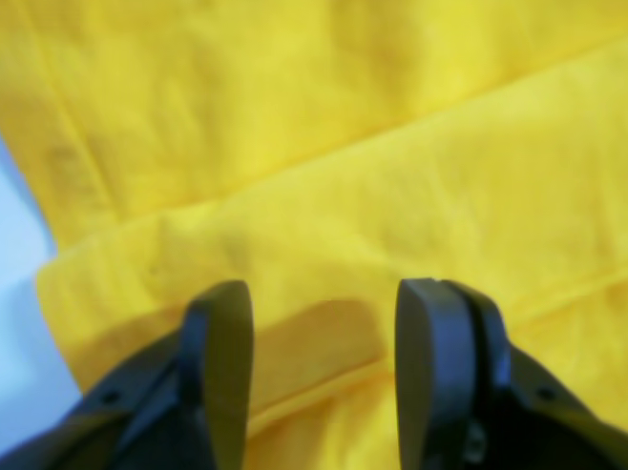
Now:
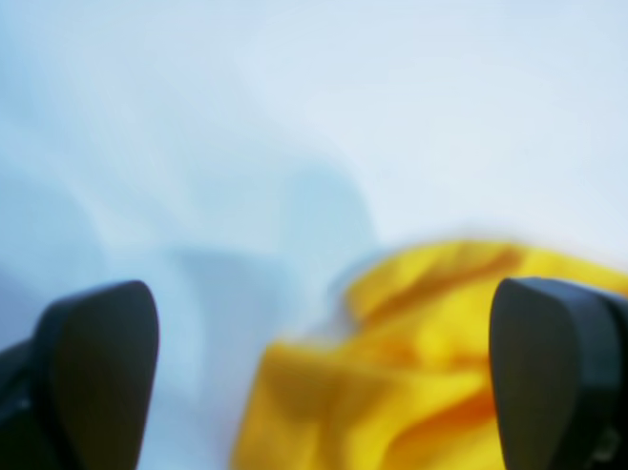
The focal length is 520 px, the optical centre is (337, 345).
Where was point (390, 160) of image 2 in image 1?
out of view
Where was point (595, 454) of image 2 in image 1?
on the gripper
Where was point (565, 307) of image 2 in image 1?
on the gripper
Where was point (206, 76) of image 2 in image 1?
out of view
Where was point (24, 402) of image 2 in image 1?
on the gripper
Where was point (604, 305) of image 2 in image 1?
on the gripper
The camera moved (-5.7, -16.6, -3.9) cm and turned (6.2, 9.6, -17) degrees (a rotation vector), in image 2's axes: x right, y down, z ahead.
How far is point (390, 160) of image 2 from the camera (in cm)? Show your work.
Same point in image 1: out of view, so can't triangulate
Depth by eye ≈ 16.8 cm
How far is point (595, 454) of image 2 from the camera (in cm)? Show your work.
Same point in image 1: it moves with the camera, so can't triangulate
Depth by eye ≈ 7.6 cm
